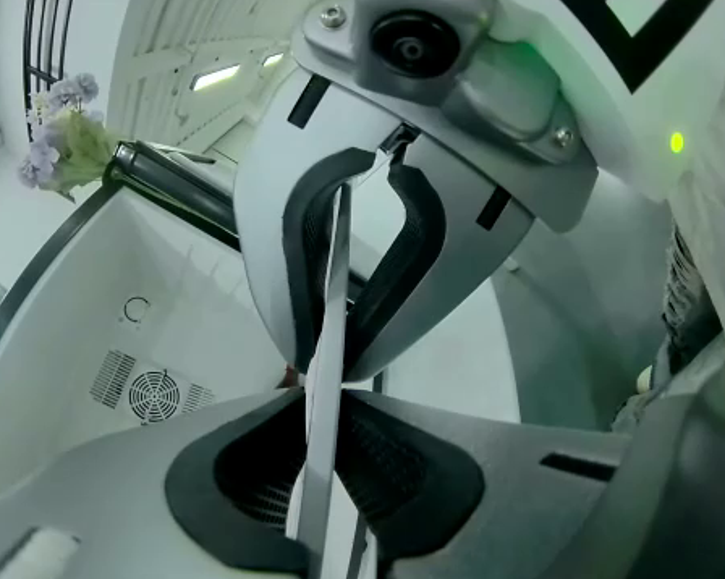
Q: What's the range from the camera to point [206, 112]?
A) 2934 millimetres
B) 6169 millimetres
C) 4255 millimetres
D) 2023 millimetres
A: A
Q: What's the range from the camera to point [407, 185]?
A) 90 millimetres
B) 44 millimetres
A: A
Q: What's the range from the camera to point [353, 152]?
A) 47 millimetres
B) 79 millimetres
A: B
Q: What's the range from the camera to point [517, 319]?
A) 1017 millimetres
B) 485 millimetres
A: A
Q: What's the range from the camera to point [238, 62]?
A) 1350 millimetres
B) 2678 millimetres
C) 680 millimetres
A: B
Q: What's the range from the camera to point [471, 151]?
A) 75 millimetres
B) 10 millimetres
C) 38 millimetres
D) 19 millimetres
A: A
